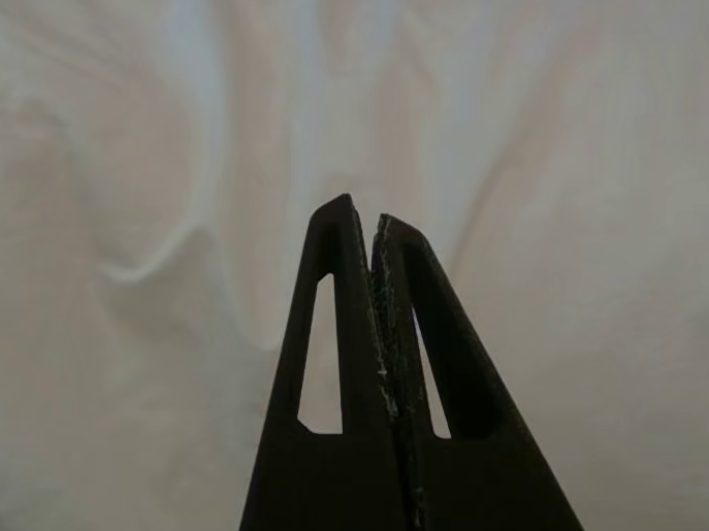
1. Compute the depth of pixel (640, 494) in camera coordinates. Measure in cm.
roughly 31.4 cm
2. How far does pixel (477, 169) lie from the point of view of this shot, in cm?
roughly 34.1 cm
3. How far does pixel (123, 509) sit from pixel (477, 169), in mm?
roughly 236 mm
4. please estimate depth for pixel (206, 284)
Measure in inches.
roughly 12.4 in
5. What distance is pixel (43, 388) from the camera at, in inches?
roughly 11.8 in
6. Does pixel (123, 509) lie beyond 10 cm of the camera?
yes
